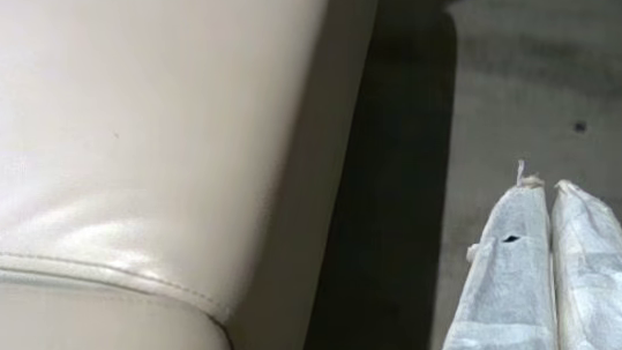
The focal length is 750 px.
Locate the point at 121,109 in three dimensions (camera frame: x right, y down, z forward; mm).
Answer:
(-103, -35, 463)

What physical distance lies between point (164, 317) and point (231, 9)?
23.2 centimetres

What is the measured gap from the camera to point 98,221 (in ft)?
1.35

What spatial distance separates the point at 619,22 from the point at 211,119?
100.1 cm

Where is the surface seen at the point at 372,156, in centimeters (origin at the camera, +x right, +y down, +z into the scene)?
(8.5, -2.4, 103.3)

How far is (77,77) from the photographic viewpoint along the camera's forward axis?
1.581 feet

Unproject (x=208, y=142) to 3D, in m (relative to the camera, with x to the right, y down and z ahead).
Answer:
(-0.055, -0.017, 0.447)

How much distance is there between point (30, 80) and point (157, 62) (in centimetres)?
6.9

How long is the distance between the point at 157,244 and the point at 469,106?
0.78 m

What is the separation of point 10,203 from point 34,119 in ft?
0.19

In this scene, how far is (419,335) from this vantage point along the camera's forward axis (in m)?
0.84

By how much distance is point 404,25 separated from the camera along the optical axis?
123.3 centimetres

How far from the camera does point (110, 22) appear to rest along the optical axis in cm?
51.6

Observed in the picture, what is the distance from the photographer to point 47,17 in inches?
20.45

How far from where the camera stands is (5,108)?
1.533ft

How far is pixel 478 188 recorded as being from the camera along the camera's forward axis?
98.6 centimetres

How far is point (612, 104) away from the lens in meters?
1.10

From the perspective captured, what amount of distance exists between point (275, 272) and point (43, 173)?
133 millimetres
